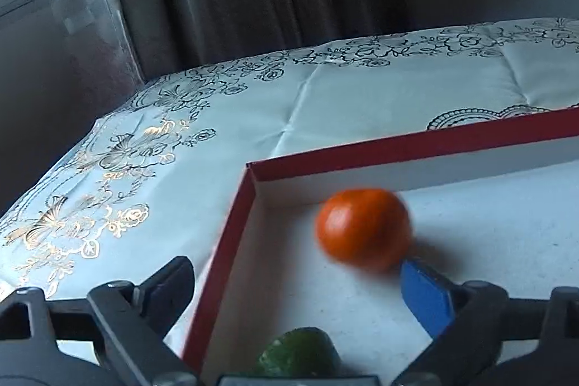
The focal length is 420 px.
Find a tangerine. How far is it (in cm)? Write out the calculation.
Position in the image: (364, 227)
Edges: (353, 265), (376, 188)
Apparent size = √((376 - 353)² + (265 - 188)²) = 80 px
Actual size ≈ 3.6 cm
Depth = focal length × actual size / apparent size = 420 × 3.6 / 80 = 18.9 cm
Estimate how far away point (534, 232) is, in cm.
18.3
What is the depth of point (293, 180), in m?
0.24
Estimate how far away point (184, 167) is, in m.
0.34
